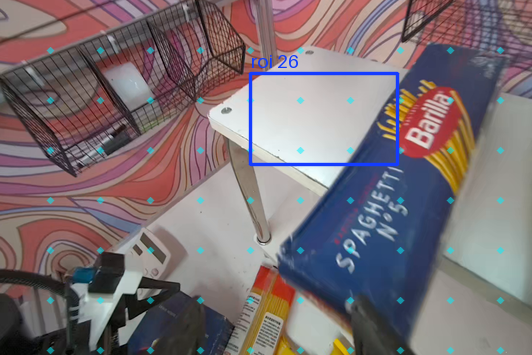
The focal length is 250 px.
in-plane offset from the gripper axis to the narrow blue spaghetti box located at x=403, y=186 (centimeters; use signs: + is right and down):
7.9, -1.3
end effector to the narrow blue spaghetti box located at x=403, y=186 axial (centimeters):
6.3
